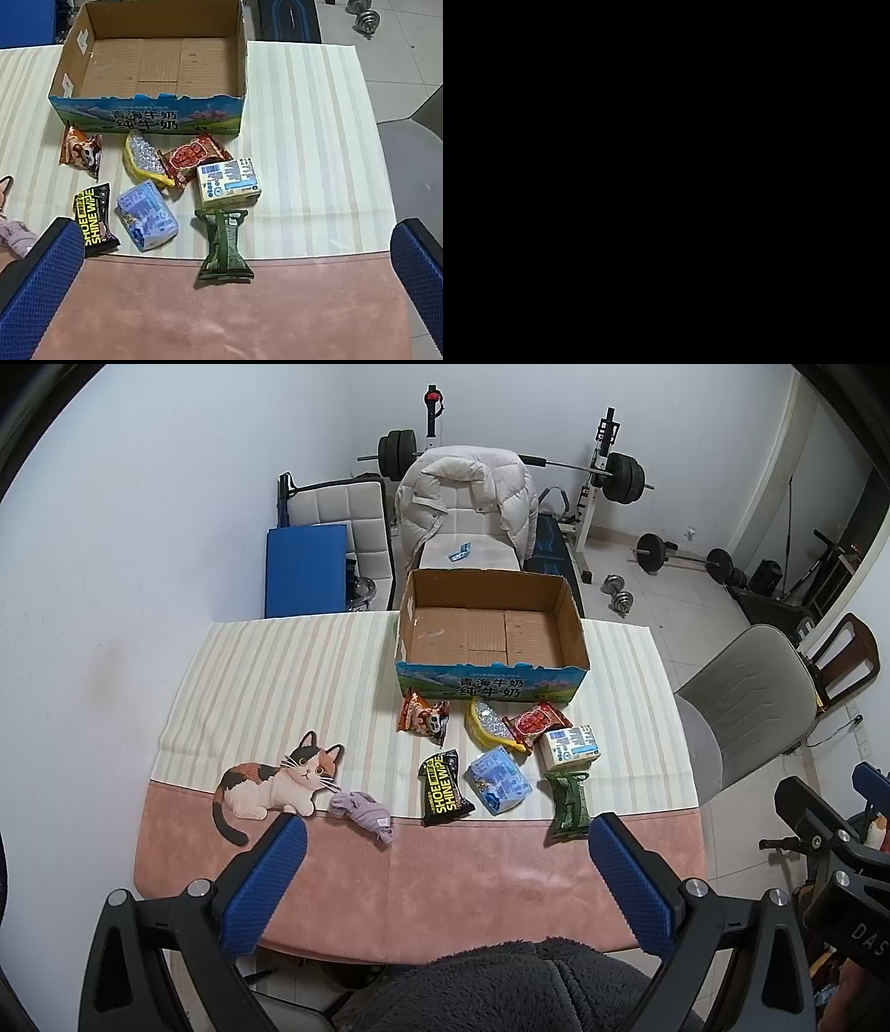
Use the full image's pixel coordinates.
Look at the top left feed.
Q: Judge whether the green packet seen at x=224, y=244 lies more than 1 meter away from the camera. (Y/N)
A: N
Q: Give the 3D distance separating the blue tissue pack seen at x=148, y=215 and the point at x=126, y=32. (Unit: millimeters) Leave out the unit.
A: 395
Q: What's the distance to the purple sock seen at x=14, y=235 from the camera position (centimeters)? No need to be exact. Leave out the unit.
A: 52
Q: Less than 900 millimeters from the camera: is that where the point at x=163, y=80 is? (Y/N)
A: Y
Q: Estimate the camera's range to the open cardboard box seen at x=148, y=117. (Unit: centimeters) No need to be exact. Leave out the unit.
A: 58
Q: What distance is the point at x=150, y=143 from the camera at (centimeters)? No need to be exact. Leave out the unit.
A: 63
